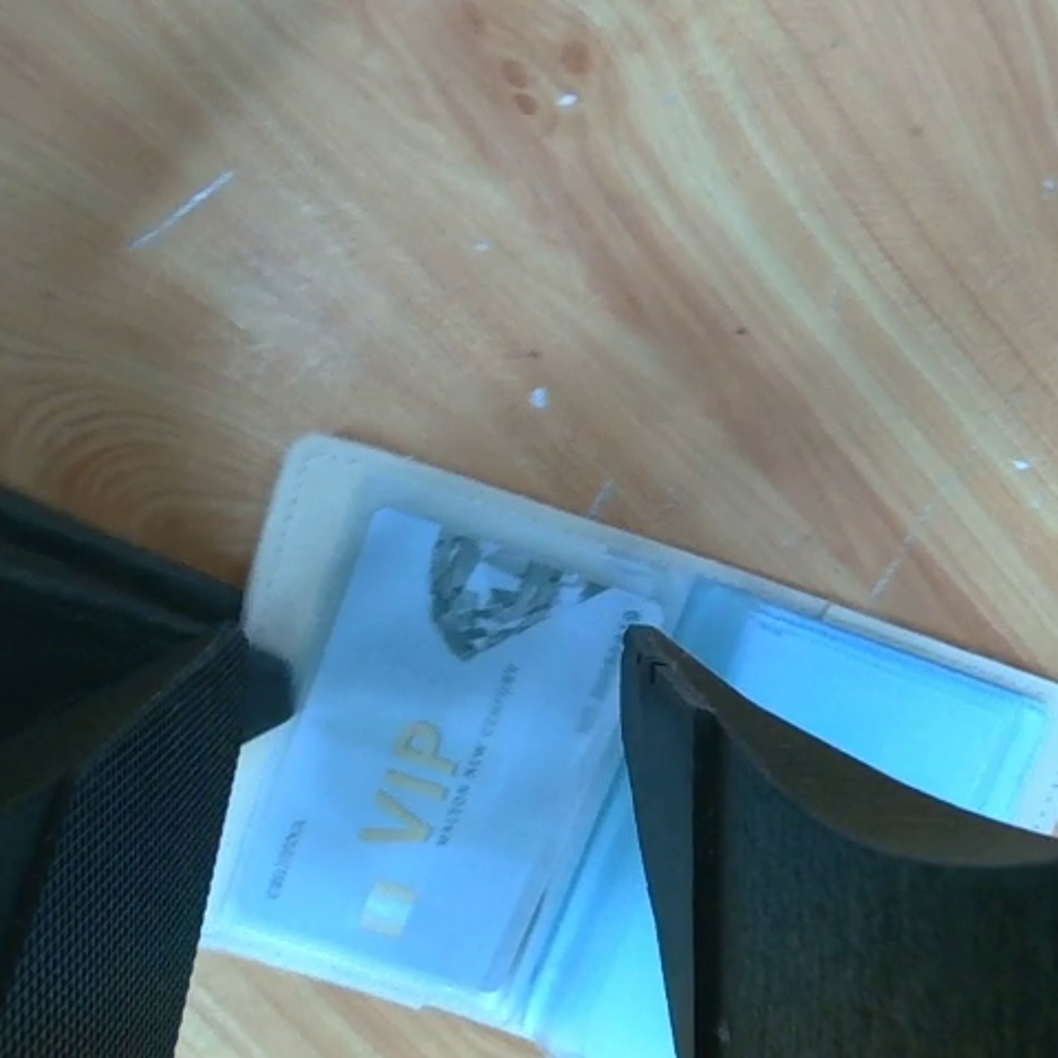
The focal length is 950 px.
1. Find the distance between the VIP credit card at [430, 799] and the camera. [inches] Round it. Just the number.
7
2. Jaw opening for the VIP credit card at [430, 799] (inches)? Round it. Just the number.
2
